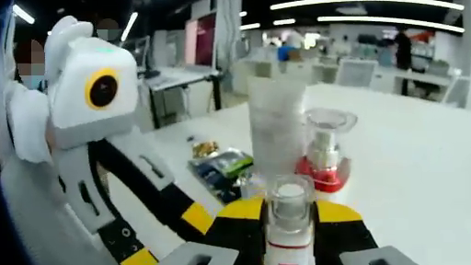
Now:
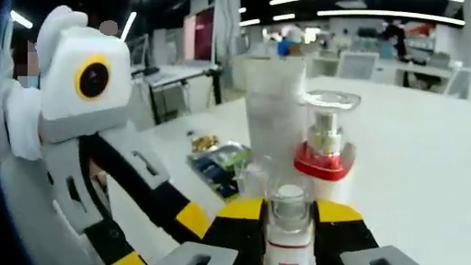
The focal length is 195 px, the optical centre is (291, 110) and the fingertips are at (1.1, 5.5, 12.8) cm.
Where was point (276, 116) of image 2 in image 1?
[277, 131]
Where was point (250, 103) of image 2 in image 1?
[254, 118]
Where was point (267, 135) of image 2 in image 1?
[268, 148]
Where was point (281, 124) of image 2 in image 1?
[282, 139]
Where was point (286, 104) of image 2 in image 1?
[288, 121]
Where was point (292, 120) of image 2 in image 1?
[292, 134]
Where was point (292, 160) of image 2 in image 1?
[293, 172]
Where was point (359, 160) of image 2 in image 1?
[355, 173]
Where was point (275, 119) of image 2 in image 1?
[276, 134]
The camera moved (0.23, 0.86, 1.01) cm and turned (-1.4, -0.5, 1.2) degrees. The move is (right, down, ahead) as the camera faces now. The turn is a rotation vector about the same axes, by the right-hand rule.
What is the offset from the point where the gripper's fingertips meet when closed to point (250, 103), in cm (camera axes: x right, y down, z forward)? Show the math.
In image 1: (254, 118)
Lens distortion: small
Without the rotation = (254, 118) rotated by (1.4, 0.5, -1.2) degrees = (256, 114)
Disparity in y = 114 - 103 = 11 px
Pixels from centre = 114 - 110 = 4 px
Depth = (focal length * move down - pixels from centre * move ahead) / disparity = (195 * 0.86 - 4 * 1.01) / 11 = (167.7 - 4.04) / 11 = 163.66 / 11 = 14.9 cm
Right of the camera = (x - centre x) * depth / focal length = (250 - 291) * 14.9 / 195 = -3.1 cm
Down from the camera = (y - centre y) * depth / focal length = (103 - 110) * 14.9 / 195 = -0.5 cm
Offset = (right, down, depth) - fingertips = (-3.1, -0.5, 14.9) - (1.1, 5.5, 12.8) = (-4.2, -6.0, 2.1) cm
Is that point where the fingertips would close? no
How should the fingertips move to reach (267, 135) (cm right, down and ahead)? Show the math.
In image 1: (268, 148)
Lens distortion: small
Without the rotation = (268, 148) rotated by (1.4, 0.5, -1.2) degrees = (271, 143)
Disparity in y = 143 - 135 = 8 px, too small to triangulate
Depth by eye ~ 15.0 cm
Right of the camera = (x - centre x) * depth / focal length = (267 - 291) * 15.0 / 195 = -1.8 cm
Down from the camera = (y - centre y) * depth / focal length = (135 - 110) * 15.0 / 195 = 1.9 cm
Offset = (right, down, depth) - fingertips = (-1.8, 1.9, 15.0) - (1.1, 5.5, 12.8) = (-2.9, -3.6, 2.2) cm
Is that point where the fingertips would close? no
